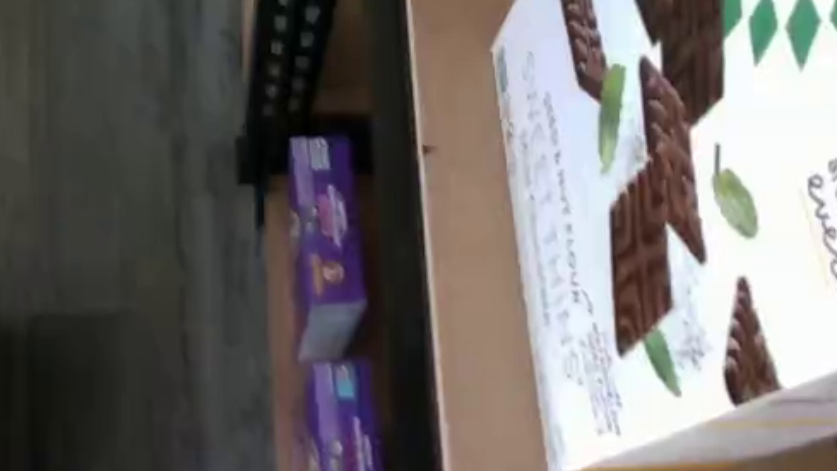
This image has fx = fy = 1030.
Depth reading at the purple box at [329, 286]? 78.1 cm
